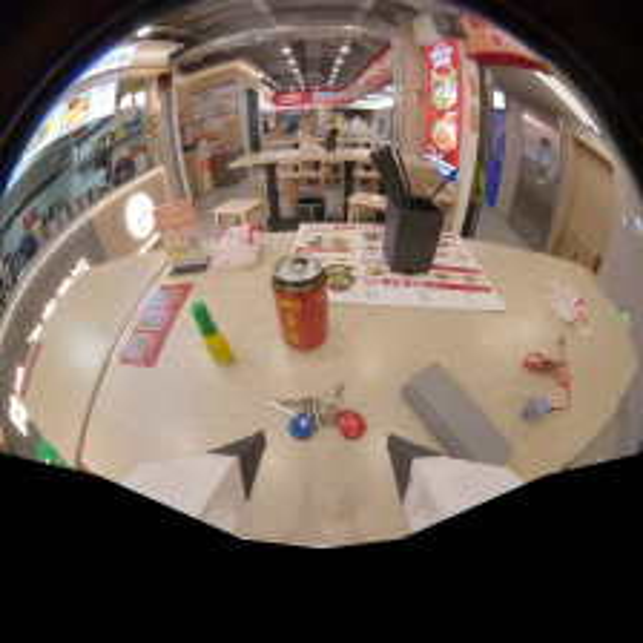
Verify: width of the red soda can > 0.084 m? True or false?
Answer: false
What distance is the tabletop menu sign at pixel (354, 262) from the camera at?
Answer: 0.466 m
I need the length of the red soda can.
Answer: 0.108 m
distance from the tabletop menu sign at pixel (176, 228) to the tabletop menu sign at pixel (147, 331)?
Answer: 0.211 m
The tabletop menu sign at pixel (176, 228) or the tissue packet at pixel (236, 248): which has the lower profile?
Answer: the tissue packet
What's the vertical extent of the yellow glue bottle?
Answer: 0.093 m
